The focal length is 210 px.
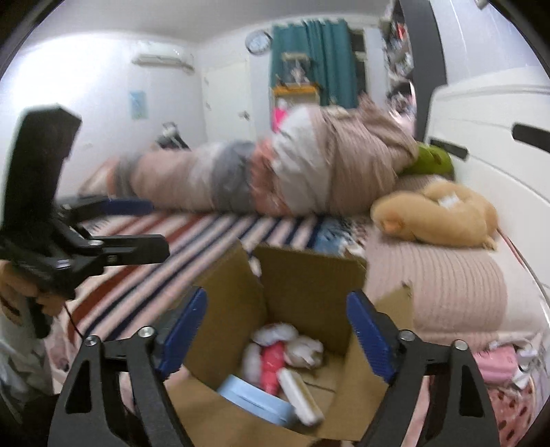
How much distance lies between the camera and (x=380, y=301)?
0.192 metres

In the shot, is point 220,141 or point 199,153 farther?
point 220,141

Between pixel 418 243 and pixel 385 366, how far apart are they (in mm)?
391

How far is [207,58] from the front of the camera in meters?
2.514

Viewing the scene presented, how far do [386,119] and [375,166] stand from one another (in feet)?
0.593

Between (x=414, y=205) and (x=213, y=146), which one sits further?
(x=213, y=146)

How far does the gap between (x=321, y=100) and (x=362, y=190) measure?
2461 mm

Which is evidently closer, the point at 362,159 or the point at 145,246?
the point at 145,246

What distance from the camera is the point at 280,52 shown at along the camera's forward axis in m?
2.116

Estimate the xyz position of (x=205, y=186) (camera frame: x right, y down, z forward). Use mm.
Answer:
(-239, -169, 692)

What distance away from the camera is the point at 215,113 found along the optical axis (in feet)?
9.961

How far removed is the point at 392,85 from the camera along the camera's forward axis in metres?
1.518

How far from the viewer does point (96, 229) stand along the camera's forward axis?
0.701 meters

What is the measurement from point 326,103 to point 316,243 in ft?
8.469

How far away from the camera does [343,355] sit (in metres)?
0.262

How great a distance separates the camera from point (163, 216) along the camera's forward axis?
2.520ft

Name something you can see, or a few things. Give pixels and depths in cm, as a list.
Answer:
- light blue container [254, 401]: 15.7 cm
- green toy [433, 160]: 58.3 cm
- open cardboard box [309, 275]: 22.7 cm
- white bar [301, 395]: 19.5 cm
- pink bottle [269, 368]: 23.7 cm
- tan plush pillow [437, 213]: 33.8 cm

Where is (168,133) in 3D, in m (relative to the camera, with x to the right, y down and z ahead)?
(-1.335, -1.273, 2.206)
